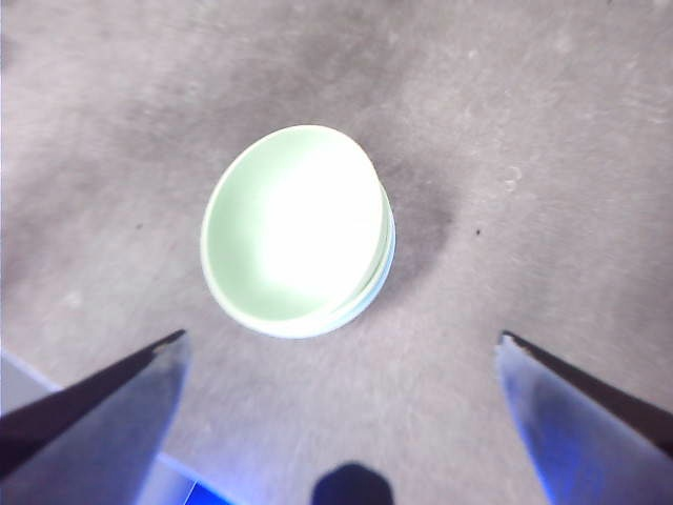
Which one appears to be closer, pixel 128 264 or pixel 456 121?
pixel 456 121

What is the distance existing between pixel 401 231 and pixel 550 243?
0.111 meters

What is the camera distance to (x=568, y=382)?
0.100m

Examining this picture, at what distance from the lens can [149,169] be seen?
0.454 m

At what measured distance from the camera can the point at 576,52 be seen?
1.296ft

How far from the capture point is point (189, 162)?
0.446 metres

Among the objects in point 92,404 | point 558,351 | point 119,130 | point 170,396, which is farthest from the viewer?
point 119,130

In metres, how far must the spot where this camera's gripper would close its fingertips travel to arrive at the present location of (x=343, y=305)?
0.175

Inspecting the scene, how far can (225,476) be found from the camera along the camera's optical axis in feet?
1.153

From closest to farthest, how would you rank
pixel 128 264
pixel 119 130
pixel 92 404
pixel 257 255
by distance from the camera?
pixel 92 404 < pixel 257 255 < pixel 128 264 < pixel 119 130

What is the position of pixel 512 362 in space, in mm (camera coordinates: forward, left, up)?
(118, -42, -28)

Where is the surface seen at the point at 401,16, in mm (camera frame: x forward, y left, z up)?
(450, -53, 221)

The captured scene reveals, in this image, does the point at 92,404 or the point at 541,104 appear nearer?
the point at 92,404

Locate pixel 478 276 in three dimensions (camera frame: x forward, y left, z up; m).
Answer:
(0.356, -0.101, -0.019)

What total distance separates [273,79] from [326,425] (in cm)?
31.7

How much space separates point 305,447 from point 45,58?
1.681 feet

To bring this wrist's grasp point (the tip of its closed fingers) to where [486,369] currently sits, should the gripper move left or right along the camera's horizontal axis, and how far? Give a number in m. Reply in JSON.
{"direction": "right", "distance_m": 0.100}

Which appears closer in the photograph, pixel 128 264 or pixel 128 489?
pixel 128 489

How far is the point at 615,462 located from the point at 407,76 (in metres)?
0.395

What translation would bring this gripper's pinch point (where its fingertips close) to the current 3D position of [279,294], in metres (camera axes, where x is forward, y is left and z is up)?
(0.210, 0.048, -0.006)

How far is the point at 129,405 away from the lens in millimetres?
94

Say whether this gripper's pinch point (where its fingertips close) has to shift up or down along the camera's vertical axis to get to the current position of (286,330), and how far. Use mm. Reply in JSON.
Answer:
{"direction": "down", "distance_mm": 27}

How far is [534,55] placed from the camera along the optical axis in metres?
0.403

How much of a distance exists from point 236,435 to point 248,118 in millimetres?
279

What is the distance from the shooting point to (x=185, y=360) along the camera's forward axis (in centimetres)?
12.1

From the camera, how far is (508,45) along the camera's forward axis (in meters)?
0.412

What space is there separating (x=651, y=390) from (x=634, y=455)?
283 mm
